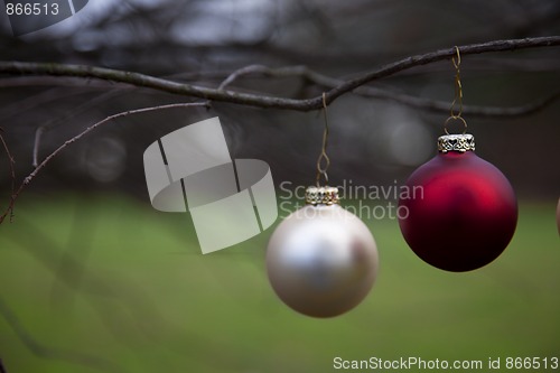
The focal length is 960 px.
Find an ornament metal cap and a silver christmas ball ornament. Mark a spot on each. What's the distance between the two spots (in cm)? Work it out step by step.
Ornament metal cap: at (456, 142), depth ≈ 55.8 cm
Silver christmas ball ornament: at (322, 257), depth ≈ 52.7 cm
Offset across the image ≈ 10.2 cm
Depth offset = 55.8 - 52.7 = 3.1 cm
Total distance = sqrt(offset across the image^2 + depth offset^2) = sqrt(10.2^2 + 3.1^2) = 10.7 cm
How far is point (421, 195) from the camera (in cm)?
54.7
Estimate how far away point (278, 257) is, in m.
0.537
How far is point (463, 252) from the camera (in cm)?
54.1
